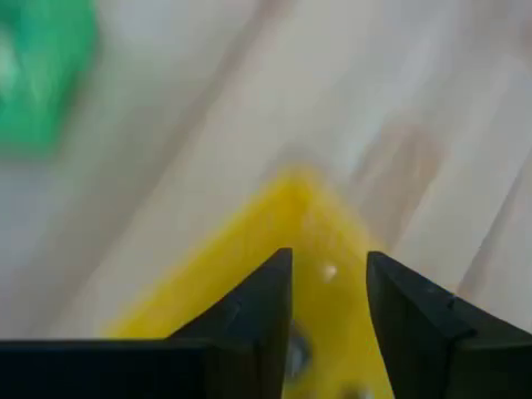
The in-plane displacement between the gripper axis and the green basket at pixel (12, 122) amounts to 15.3 centimetres left and 3.3 centimetres up.
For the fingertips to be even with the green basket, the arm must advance 8.4 centimetres.
